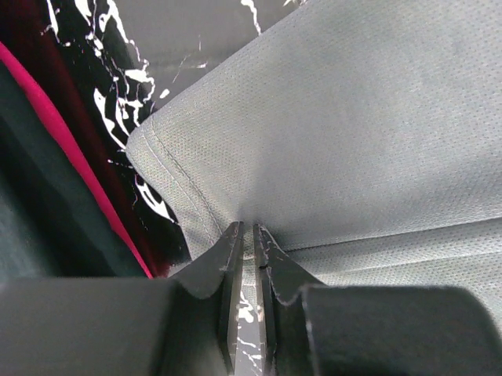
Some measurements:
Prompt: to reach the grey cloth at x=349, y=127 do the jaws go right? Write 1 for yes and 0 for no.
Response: 1

